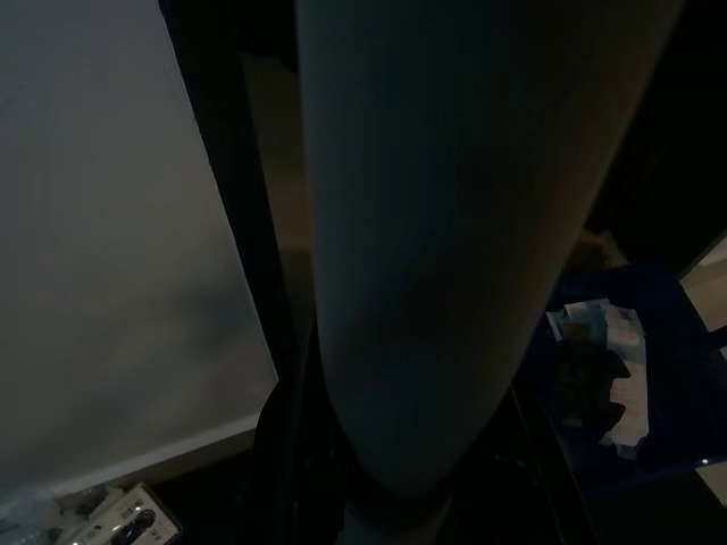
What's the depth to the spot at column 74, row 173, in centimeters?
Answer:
Around 28.9 centimeters.
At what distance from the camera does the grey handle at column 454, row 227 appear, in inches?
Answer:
Around 1.9 inches.
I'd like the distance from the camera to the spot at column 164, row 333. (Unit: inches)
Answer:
Around 17.7 inches.
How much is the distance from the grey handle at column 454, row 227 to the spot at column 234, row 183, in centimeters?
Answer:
Around 30.1 centimeters.
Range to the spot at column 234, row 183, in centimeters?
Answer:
Around 32.6 centimeters.
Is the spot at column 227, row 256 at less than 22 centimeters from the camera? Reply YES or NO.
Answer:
NO.
